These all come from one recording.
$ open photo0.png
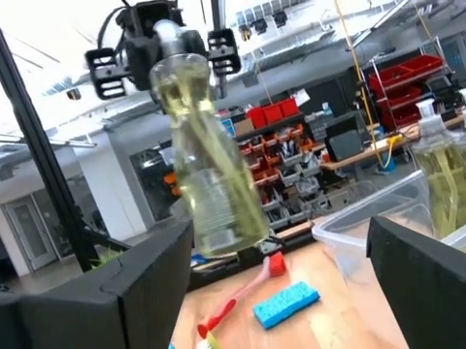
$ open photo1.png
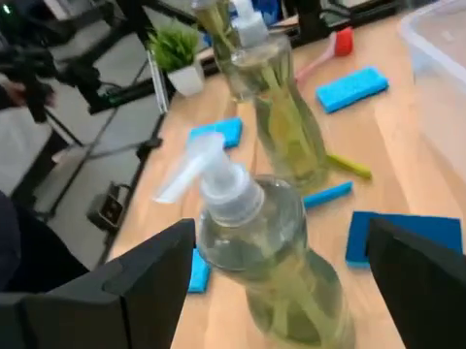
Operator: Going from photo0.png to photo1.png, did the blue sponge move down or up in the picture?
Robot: up
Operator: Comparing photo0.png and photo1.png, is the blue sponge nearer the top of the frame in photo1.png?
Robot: yes
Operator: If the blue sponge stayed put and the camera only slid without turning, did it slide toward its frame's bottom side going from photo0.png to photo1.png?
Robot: yes
